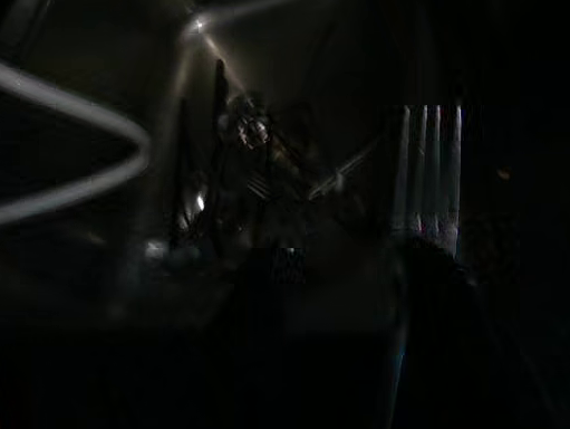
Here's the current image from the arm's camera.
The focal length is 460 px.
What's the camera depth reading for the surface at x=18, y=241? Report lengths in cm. around 36.8 cm
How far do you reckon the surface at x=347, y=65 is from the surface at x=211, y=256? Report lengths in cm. around 26.5 cm
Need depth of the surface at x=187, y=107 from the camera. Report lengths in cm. around 56.4 cm
